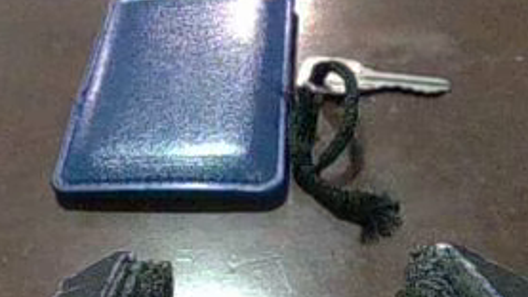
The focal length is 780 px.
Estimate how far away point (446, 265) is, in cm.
10.4
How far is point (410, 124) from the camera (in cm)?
24.3
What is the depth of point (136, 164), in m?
0.233
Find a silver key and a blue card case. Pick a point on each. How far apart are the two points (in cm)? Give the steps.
Silver key: at (372, 80), depth ≈ 25.6 cm
Blue card case: at (178, 118), depth ≈ 24.3 cm
Offset in the image plane ≈ 6.5 cm
Depth offset = 25.6 − 24.3 = 1.3 cm
Total distance = √(offset in the image plane² + depth offset²) = √(6.5² + 1.3²) = 6.6 cm
